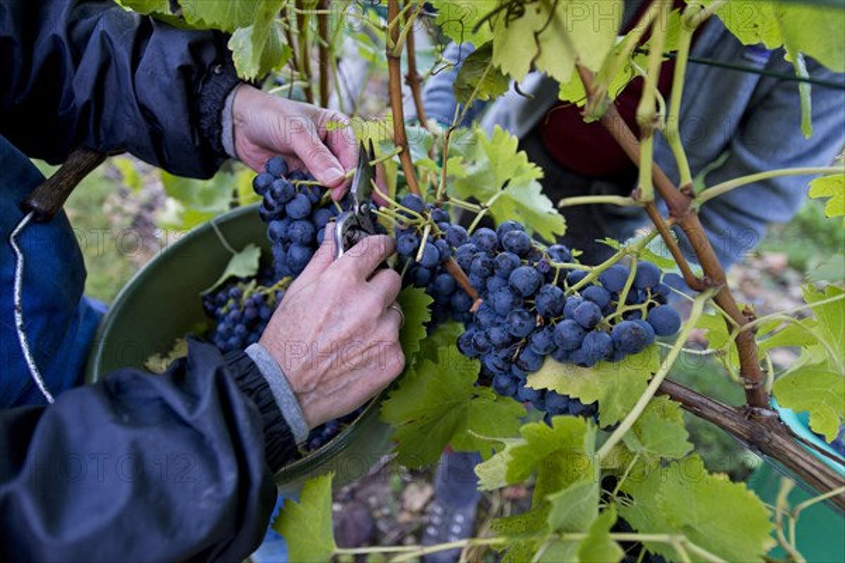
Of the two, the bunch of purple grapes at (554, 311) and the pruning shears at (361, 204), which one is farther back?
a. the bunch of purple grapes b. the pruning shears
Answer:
b.
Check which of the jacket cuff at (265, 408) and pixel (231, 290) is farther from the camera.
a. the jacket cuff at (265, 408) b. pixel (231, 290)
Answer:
b.
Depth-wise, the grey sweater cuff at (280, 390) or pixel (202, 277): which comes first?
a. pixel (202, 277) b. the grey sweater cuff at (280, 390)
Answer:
b.
